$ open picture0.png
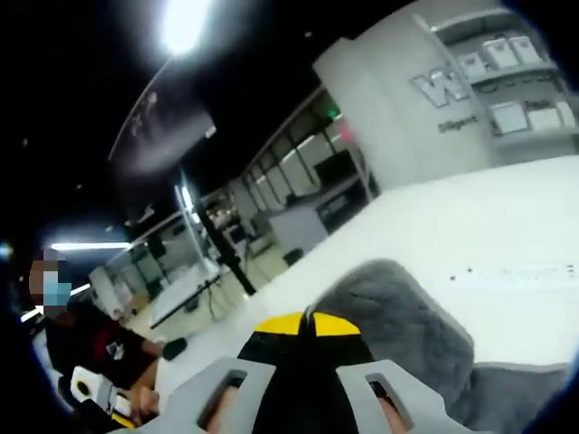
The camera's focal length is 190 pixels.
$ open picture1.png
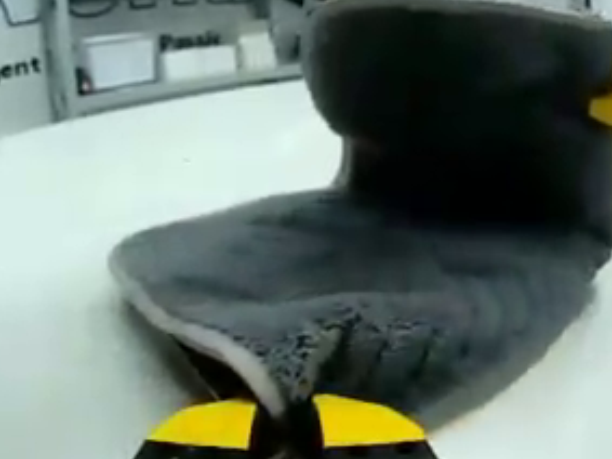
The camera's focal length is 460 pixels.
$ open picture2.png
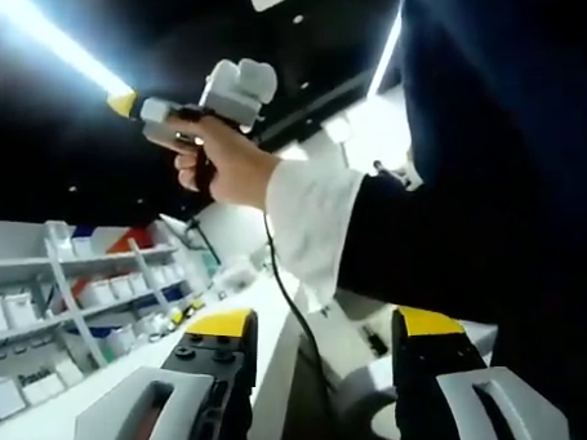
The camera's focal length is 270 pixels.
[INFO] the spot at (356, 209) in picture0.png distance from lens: 2.45 m.
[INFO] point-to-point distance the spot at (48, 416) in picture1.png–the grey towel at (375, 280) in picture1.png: 0.14 m.
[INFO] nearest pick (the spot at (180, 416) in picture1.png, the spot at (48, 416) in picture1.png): The spot at (180, 416) in picture1.png.
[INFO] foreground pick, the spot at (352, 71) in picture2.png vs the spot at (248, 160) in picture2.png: The spot at (248, 160) in picture2.png.
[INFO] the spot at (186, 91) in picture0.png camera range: 0.34 m.
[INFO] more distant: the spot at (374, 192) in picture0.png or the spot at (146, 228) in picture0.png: The spot at (146, 228) in picture0.png.
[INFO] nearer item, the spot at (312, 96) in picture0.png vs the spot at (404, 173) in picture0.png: The spot at (404, 173) in picture0.png.
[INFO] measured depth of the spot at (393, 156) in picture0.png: 2.13 m.
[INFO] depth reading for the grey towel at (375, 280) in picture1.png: 0.19 m.
